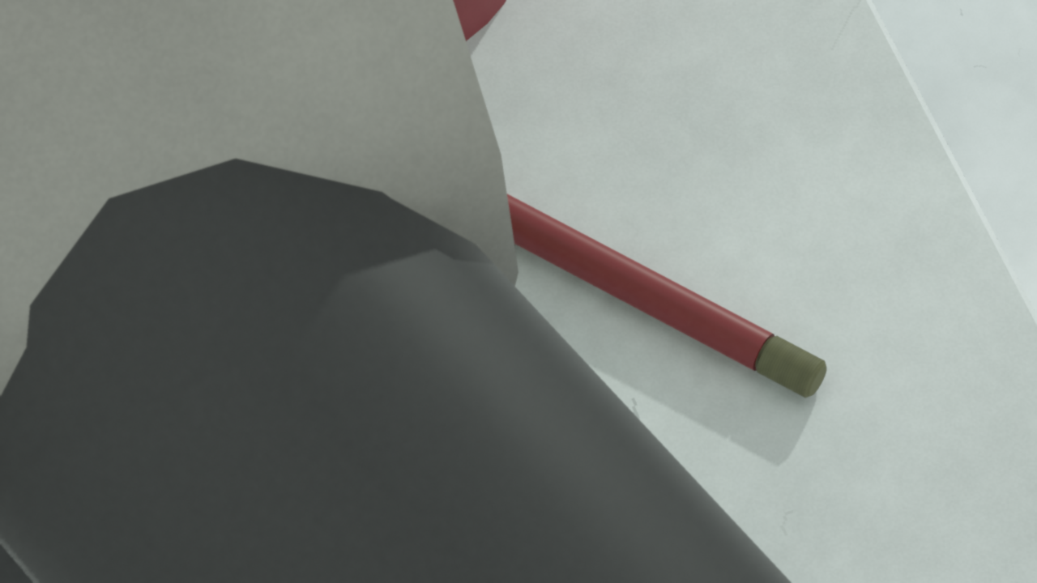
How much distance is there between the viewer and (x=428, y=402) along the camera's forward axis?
556 millimetres

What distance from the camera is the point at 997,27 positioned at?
2.10 metres

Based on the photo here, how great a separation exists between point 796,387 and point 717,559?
413 mm

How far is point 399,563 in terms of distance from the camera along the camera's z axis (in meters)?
0.55

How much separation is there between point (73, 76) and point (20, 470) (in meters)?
0.05

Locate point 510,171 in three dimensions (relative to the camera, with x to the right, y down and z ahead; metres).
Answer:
(-0.002, -0.029, 1.010)

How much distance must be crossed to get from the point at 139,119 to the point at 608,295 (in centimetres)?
43.0

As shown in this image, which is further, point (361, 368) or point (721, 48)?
point (721, 48)

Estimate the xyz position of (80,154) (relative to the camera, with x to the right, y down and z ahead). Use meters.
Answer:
(-0.058, -0.018, 0.564)

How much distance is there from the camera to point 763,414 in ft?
3.19

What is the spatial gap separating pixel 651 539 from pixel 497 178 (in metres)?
0.06

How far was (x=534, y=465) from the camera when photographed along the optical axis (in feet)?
1.82

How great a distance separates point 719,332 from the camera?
0.97 metres

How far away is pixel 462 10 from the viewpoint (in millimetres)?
1020

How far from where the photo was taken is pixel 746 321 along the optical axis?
0.97 m

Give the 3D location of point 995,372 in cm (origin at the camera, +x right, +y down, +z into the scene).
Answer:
(10.9, 1.9, 97.8)

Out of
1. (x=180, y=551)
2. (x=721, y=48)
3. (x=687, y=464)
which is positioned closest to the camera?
(x=180, y=551)

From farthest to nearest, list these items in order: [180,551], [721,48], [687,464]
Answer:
[721,48] → [687,464] → [180,551]

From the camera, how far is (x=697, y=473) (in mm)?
963

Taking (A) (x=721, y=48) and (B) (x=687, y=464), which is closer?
(B) (x=687, y=464)

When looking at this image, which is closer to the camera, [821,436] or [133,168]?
[133,168]

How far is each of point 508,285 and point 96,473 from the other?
65mm
